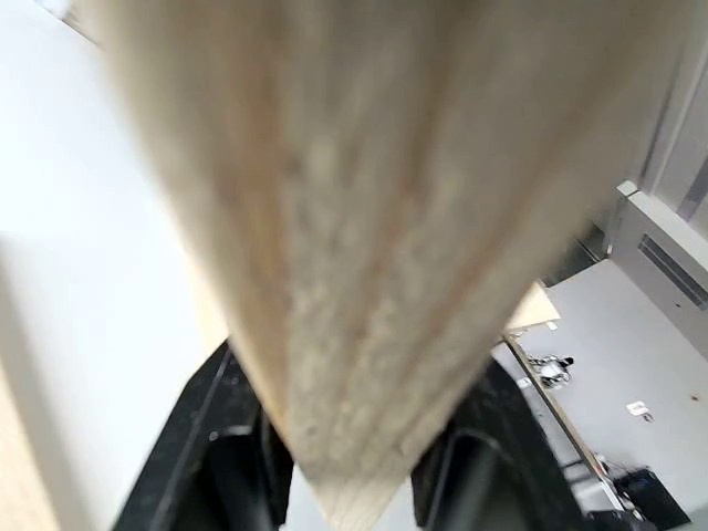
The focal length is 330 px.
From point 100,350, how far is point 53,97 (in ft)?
0.729

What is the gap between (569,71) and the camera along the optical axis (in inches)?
1.63

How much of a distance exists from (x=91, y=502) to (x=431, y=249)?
0.677 ft

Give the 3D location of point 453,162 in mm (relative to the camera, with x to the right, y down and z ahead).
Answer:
(12, -13, 39)

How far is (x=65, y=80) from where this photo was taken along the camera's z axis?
11.47 inches

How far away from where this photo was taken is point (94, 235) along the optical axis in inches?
9.30

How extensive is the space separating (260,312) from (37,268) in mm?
219

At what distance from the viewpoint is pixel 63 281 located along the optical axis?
0.202 meters

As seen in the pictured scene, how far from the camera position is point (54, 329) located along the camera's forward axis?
18.3 centimetres

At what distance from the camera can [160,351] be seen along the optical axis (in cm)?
22.9

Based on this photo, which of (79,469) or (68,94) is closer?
(79,469)

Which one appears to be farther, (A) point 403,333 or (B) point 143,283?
(B) point 143,283

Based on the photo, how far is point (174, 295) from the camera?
0.263 meters

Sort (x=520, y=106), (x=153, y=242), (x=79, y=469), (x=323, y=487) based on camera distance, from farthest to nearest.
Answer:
1. (x=153, y=242)
2. (x=79, y=469)
3. (x=323, y=487)
4. (x=520, y=106)

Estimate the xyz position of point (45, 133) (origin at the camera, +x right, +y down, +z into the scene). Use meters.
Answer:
(-0.226, -0.104, 0.246)

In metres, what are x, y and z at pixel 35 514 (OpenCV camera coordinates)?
(-0.118, 0.090, 0.122)

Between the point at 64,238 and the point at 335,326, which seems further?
the point at 64,238

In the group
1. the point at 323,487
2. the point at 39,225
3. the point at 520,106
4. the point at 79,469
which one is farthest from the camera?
the point at 39,225

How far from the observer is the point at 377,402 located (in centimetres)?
5.5

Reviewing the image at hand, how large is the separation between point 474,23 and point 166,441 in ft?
0.243

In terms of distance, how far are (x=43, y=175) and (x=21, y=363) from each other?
0.137m

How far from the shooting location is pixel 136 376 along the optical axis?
0.207 meters

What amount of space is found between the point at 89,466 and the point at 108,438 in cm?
1.6
